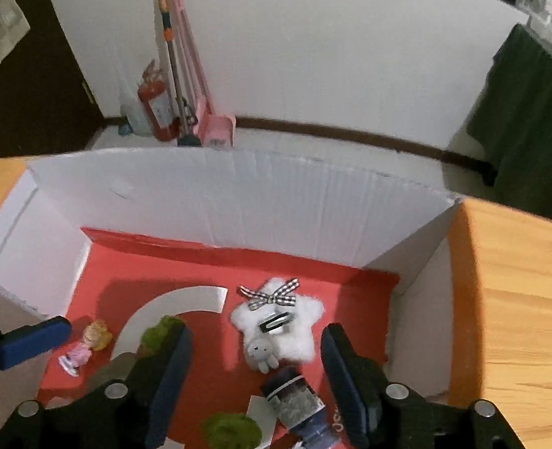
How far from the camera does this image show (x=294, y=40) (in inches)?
40.31

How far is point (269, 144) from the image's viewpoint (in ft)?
4.572

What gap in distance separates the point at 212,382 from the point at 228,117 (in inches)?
54.45

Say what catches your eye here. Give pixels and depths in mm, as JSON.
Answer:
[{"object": "cardboard box", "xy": [307, 191], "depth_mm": 174}]

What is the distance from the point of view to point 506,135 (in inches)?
31.37

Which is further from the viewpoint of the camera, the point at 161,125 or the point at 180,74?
the point at 161,125

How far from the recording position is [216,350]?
0.715ft

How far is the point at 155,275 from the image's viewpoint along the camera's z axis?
10.02 inches

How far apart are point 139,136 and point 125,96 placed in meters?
0.249

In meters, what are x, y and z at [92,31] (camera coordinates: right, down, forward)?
(-0.821, -0.929, 1.060)

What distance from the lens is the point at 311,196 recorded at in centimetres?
17.6

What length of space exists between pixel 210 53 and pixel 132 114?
64.6cm

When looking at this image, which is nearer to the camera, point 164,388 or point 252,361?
point 164,388

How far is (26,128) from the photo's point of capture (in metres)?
1.028

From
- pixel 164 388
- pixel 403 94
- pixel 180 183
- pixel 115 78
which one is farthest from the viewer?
pixel 115 78

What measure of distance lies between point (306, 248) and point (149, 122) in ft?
4.944

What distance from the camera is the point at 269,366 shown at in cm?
20.9

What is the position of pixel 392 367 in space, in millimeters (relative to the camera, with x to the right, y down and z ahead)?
(89, 104, 205)
